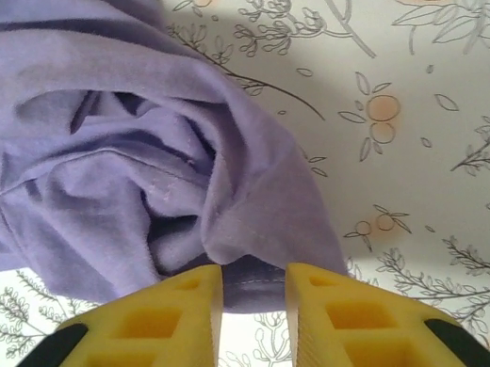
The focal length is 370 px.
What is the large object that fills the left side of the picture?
A crumpled purple cloth or garment
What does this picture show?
A crumpled piece of purple fabric lies on a white surface printed with leafy sprigs and orange berries, with two yellow gripper fingers at the bottom edge.
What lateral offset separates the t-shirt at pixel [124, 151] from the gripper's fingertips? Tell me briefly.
51mm to the left, roughly.
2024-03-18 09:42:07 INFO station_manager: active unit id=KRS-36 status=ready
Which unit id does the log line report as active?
The active unit id is KRS-36.
